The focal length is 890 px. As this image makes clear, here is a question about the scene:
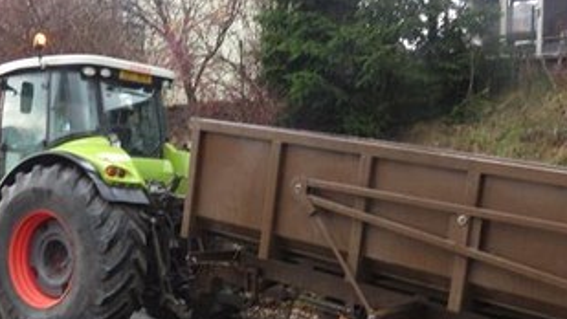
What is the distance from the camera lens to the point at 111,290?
7.16m

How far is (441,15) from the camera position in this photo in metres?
12.8

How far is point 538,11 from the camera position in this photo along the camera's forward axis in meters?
15.2

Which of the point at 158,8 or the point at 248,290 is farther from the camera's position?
the point at 158,8

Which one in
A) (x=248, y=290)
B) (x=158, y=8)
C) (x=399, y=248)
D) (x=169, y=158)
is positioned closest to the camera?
(x=399, y=248)

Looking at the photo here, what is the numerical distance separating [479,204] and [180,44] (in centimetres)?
981

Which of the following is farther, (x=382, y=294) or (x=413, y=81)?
(x=413, y=81)

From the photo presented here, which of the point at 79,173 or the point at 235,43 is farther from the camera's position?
the point at 235,43

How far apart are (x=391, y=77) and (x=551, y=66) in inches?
135

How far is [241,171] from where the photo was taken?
21.3 ft

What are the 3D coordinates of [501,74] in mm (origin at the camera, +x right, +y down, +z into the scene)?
(3318, -1300, 13355)

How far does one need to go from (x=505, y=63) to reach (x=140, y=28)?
596 centimetres

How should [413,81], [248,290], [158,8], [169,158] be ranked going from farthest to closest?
[158,8] > [413,81] > [169,158] > [248,290]

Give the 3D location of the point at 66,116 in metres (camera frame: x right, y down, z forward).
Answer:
(-2.00, -0.40, 8.46)

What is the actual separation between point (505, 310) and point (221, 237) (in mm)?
2446

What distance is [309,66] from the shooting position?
12.4 m

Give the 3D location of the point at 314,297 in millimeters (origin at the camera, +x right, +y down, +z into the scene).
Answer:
(230, 1015, 6493)

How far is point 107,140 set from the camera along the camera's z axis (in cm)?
832

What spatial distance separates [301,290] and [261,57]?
23.1 ft

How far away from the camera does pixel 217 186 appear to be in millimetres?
6668

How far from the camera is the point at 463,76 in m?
13.2

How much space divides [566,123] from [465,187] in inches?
287

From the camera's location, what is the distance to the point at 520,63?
1353cm
